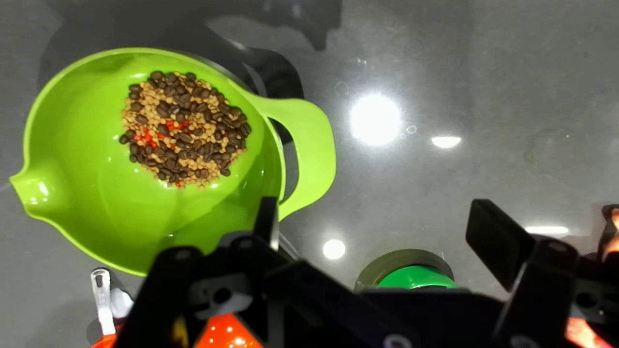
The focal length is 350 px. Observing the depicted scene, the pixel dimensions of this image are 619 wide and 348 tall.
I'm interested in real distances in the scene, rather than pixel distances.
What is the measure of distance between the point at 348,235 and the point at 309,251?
0.048 m

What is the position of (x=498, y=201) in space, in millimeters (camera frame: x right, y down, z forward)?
(204, 29, 385)

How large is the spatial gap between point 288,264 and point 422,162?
0.956ft

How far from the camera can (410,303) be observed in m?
0.091

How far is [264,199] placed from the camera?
0.482 feet

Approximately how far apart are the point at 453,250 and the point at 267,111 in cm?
28.8

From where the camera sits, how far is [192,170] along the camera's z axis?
1.138 ft

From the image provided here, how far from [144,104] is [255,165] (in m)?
0.109

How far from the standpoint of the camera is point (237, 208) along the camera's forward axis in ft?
1.150

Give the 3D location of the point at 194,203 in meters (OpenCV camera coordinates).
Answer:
(-0.118, 0.029, 0.360)

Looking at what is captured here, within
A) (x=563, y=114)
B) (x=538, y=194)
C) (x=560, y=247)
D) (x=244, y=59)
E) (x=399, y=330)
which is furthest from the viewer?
(x=538, y=194)

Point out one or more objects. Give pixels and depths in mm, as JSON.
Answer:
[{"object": "bowl", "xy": [82, 126], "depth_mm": 297}]

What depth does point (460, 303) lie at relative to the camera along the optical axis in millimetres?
91

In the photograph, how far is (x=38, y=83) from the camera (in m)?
0.312

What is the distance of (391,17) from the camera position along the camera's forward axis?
0.304m

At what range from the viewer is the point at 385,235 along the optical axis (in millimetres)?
395

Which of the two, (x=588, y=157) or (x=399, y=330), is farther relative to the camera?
(x=588, y=157)

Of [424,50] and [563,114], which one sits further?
[563,114]
